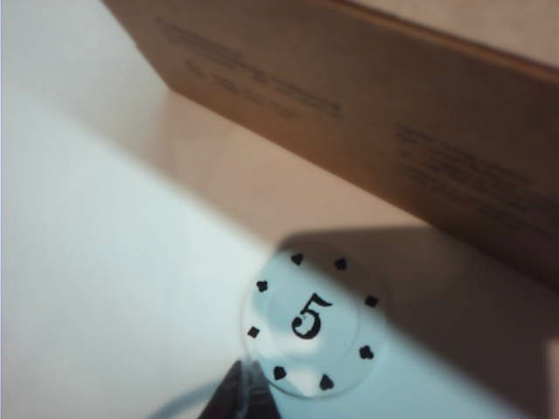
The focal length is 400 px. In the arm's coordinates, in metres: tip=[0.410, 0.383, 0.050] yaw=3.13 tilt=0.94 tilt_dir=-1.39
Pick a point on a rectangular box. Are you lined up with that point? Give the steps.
Rectangular box: at (393, 132)
Going straight down, the gripper lands at: (261, 362)
Error right in the picture ~ 0.038 m
Error up in the picture ~ 0.040 m
Picture right, in the arm's axes = (cos(yaw), sin(yaw)) = (cos(3.13), sin(3.13)) = (-1.000, 0.012)
Picture up, in the arm's axes = (-sin(yaw), cos(yaw)) = (-0.012, -1.000)
Move = error right * picture right + error up * picture up = 0.038 * (-1.000, 0.012) + 0.040 * (-0.012, -1.000) = (-0.038, -0.040) m
Target = tip + move = (0.410, 0.383) + (-0.038, -0.040) = (0.372, 0.343) m
Length of the move = sqrt((-0.038)**2 + (-0.040)**2) = 0.055 m
Lined up (within 0.02 m)? 0.055 >= 0.02, so no
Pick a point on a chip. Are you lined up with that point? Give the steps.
Chip: at (310, 319)
Going straight down, the gripper lands at: (261, 362)
Error right in the picture ~ 0.013 m
Error up in the picture ~ 0.011 m
Picture right, in the arm's axes = (cos(yaw), sin(yaw)) = (cos(3.13), sin(3.13)) = (-1.000, 0.012)
Picture up, in the arm's axes = (-sin(yaw), cos(yaw)) = (-0.012, -1.000)
Move = error right * picture right + error up * picture up = 0.013 * (-1.000, 0.012) + 0.011 * (-0.012, -1.000) = (-0.013, -0.011) m
Target = tip + move = (0.410, 0.383) + (-0.013, -0.011) = (0.397, 0.372) m
Length of the move = sqrt((-0.013)**2 + (-0.011)**2) = 0.017 m
Lined up (within 0.02 m)? 0.017 < 0.02, so yes
